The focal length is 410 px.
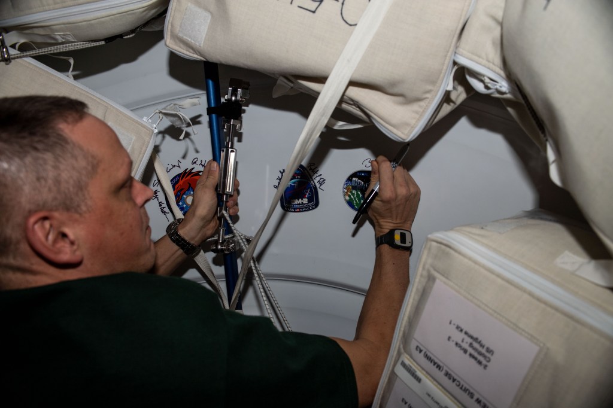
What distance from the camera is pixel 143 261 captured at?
75 centimetres

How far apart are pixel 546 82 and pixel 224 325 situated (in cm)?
54

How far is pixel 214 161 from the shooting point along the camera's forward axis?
3.15 feet

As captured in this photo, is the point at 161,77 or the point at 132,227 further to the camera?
the point at 161,77

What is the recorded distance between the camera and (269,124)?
0.98m

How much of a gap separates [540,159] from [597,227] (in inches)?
13.1

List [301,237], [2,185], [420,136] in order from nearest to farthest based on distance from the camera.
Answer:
[2,185], [420,136], [301,237]

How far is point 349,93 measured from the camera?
2.24 ft

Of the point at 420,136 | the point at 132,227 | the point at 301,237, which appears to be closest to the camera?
the point at 132,227

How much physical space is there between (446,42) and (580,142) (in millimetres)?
246

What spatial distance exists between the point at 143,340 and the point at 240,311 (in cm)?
59

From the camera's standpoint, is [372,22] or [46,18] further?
[46,18]

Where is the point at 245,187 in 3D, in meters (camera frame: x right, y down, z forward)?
(-0.16, -0.04, 1.06)

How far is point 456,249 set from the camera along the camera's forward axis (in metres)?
0.58

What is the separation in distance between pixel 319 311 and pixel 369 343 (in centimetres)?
45

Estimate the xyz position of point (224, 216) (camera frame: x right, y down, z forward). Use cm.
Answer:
(-19, 3, 96)

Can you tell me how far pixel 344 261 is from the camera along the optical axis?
1066mm

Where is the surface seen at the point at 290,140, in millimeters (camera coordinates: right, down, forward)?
(-40, -152, 985)

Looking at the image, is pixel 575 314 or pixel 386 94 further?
pixel 386 94

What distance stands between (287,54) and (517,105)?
15.2 inches

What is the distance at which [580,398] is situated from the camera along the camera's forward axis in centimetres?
47

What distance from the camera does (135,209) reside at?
2.35 feet

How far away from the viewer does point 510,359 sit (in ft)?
1.73
